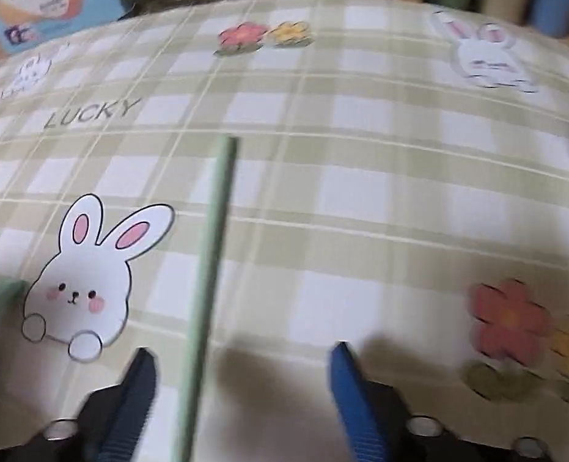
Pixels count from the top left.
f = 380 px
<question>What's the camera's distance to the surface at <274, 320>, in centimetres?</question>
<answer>15.1 centimetres</answer>
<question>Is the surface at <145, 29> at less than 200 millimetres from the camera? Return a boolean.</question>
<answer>False</answer>
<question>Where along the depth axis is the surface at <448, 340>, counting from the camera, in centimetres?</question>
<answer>13.9 centimetres</answer>
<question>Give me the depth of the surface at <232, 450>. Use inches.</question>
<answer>4.8 inches</answer>
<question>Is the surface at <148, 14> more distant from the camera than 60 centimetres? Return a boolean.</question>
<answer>False</answer>
